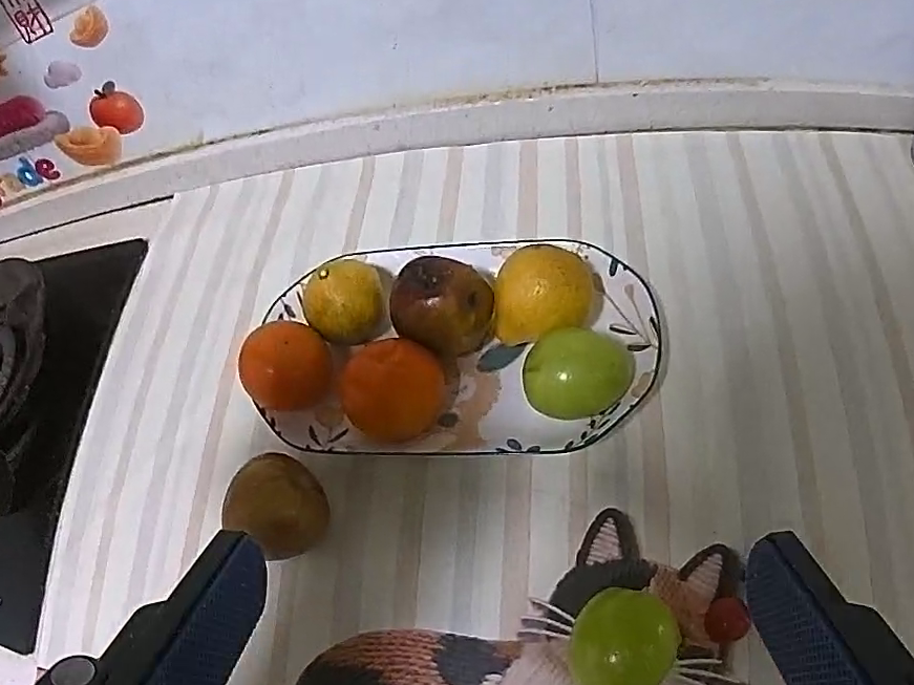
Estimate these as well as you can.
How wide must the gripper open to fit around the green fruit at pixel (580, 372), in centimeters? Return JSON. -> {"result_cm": 6.3}
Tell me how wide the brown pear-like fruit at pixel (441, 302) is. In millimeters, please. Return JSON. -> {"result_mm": 65}
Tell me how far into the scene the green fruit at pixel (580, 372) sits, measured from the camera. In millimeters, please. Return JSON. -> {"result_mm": 361}
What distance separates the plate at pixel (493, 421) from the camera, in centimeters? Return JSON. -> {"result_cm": 40.3}
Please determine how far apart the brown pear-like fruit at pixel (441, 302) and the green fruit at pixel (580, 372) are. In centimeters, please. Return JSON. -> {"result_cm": 9.3}
